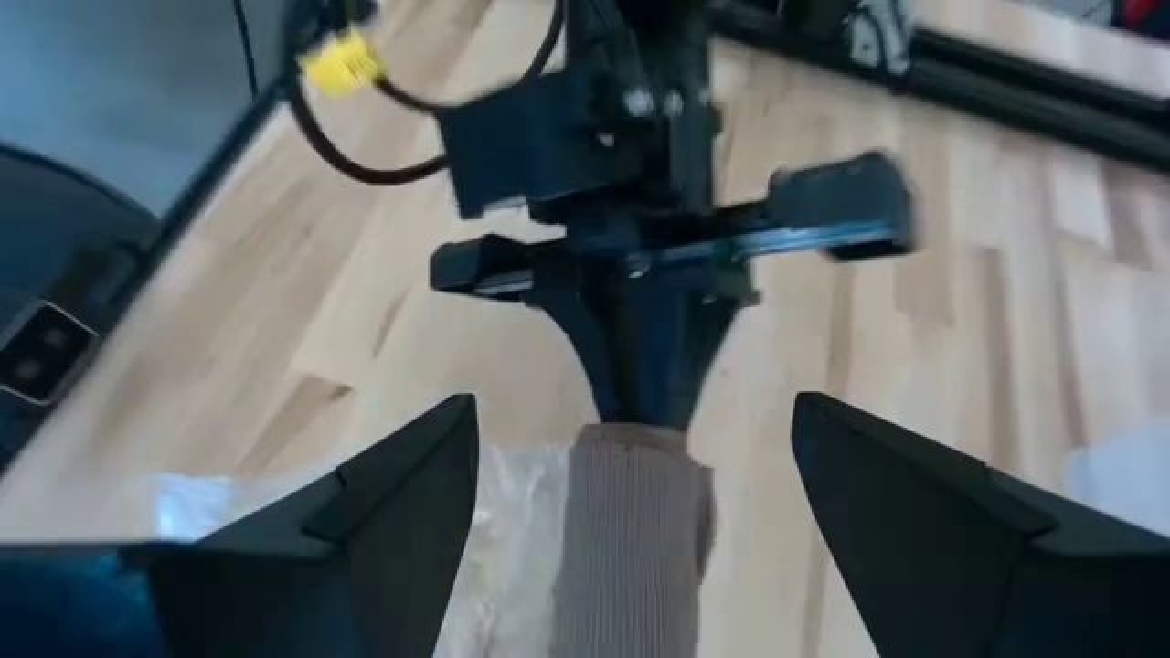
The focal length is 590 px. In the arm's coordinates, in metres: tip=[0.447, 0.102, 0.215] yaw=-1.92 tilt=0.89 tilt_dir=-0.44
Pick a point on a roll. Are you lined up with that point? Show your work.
Roll: at (629, 530)
Where the gripper would land if it went straight down: (582, 529)
Gap right in the picture ≈ 0.014 m
Gap up in the picture ≈ -0.001 m
Picture right, in the arm's axes = (cos(yaw), sin(yaw)) = (cos(-1.92), sin(-1.92)) = (-0.342, -0.940)
Picture up, in the arm's axes = (-sin(yaw), cos(yaw)) = (0.940, -0.342)
Move = gap right · picture right + gap up · picture up = 0.014 · (-0.342, -0.940) + (-0.001) · (0.940, -0.342) = (-0.006, -0.013) m
Target = tip + move = (0.447, 0.102) + (-0.006, -0.013) = (0.441, 0.089) m
Length of the move = √((-0.006)² + (-0.013)²) = 0.014 m
Lined up (within 0.02 m)? 0.014 < 0.02, so yes
